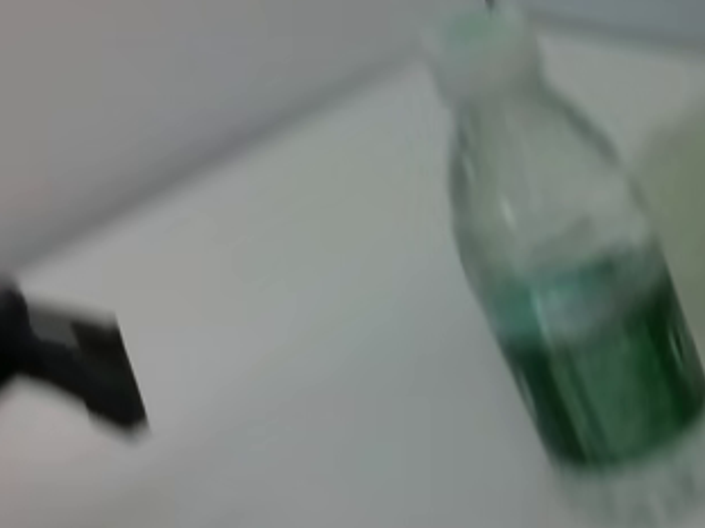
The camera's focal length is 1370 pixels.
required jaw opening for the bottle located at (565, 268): 5.6cm
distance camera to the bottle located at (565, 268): 40.3cm
